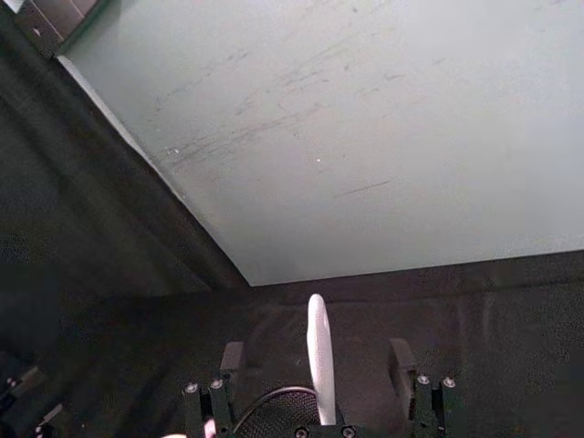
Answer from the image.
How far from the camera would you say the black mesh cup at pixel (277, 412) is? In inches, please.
9.8in

